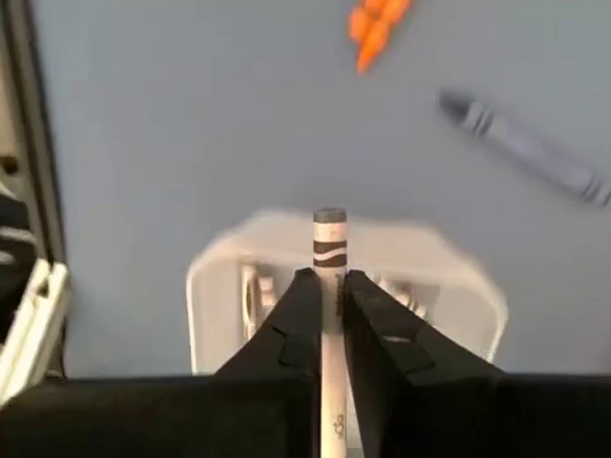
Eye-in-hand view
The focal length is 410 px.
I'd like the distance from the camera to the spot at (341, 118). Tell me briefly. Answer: Measured from the camera, the spot at (341, 118) is 20.1 cm away.
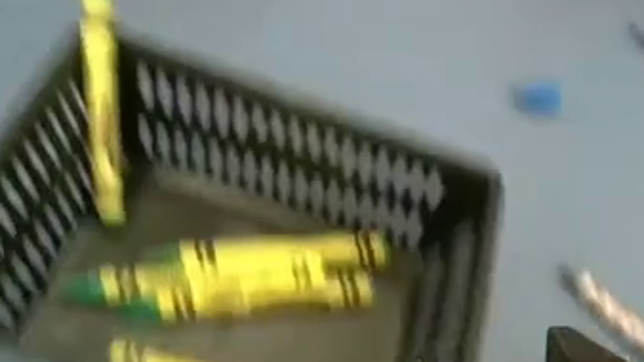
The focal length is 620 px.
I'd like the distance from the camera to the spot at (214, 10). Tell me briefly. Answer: Measured from the camera, the spot at (214, 10) is 31.5 cm away.
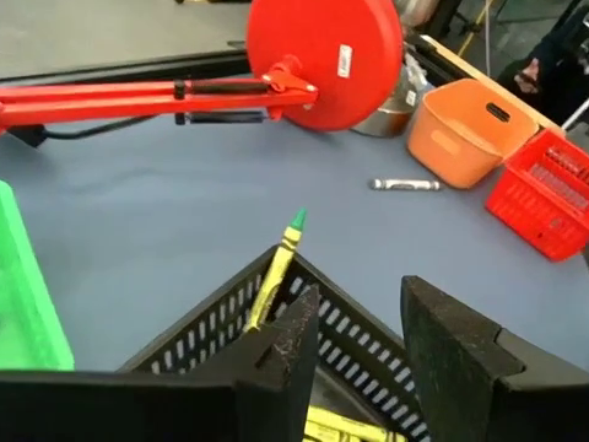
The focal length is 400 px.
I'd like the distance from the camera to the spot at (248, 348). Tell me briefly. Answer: Measured from the camera, the spot at (248, 348) is 6.6 cm away.
